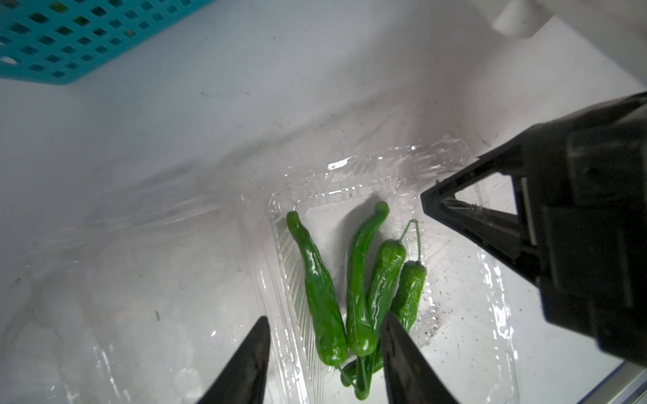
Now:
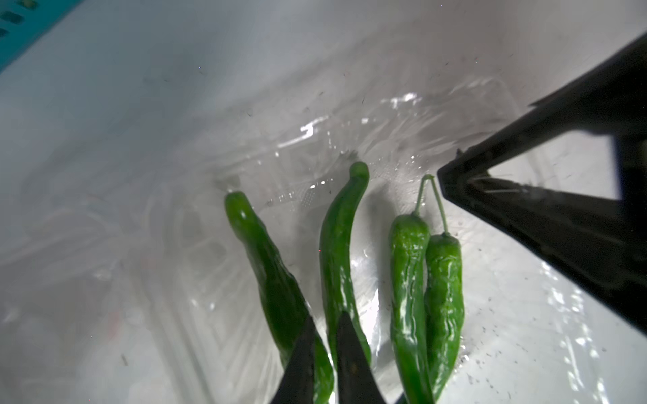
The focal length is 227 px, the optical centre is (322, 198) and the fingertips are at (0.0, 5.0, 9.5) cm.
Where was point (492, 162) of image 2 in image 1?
[456, 189]
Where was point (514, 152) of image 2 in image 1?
[468, 182]
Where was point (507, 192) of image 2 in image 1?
[463, 209]
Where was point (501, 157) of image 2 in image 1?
[461, 185]
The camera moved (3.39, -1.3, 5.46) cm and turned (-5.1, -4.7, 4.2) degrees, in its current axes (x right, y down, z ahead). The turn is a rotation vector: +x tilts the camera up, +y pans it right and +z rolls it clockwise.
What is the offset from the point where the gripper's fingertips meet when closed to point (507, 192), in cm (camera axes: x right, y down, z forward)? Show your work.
In image 1: (463, 209)
Lens distortion: small, but non-square pixels can throw off triangulation
Depth ≈ 8.4 cm
Right of the camera = (x - centre x) × depth / focal length = (507 - 322) × 8.4 / 227 = 6.8 cm
Down from the camera = (y - centre y) × depth / focal length = (192 - 198) × 8.4 / 227 = -0.2 cm
Offset = (right, down, depth) - fingertips = (6.8, -0.2, 8.4) - (0.0, 5.0, 9.5) = (6.8, -5.2, -1.1) cm
Between the fingers? no
